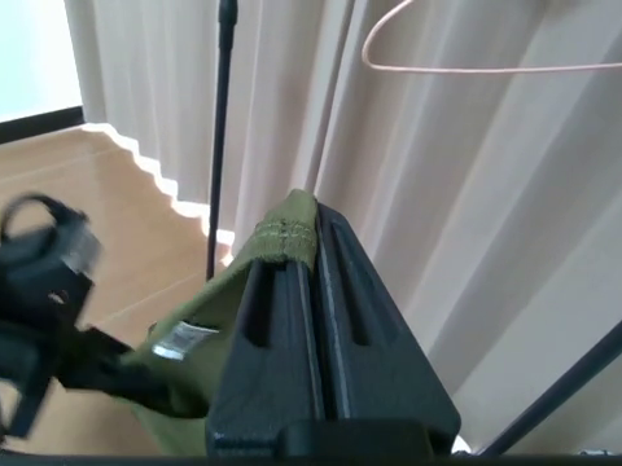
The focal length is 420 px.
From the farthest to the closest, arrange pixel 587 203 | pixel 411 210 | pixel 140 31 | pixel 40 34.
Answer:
pixel 40 34
pixel 140 31
pixel 411 210
pixel 587 203

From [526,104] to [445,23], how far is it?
16.1 cm

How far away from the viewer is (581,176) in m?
0.615

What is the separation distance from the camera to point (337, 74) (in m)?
0.777

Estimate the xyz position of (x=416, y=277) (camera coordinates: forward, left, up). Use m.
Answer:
(0.878, -0.211, -0.090)

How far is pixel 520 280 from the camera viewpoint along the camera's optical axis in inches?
29.47

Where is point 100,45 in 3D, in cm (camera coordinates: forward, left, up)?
(125.1, 64.7, 57.7)

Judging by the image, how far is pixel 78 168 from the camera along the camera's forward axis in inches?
59.33

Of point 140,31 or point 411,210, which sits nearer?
point 411,210

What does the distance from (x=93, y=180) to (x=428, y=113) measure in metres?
1.240

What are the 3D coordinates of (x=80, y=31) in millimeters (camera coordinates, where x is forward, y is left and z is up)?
(1278, 726, 638)

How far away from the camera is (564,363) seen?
76.8 cm

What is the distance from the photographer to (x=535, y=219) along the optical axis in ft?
2.246

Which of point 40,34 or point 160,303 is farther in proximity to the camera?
point 40,34

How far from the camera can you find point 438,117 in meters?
0.690

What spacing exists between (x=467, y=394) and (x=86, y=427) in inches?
33.51

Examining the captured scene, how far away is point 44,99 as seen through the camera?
167.9 centimetres

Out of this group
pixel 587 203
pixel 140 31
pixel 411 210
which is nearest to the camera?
pixel 587 203

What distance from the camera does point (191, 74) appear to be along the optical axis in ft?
3.354

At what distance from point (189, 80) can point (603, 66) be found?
83.9cm

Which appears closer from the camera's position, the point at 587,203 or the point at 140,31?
the point at 587,203

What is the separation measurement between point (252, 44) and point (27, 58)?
123.3 cm

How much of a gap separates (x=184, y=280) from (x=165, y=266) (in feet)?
0.275
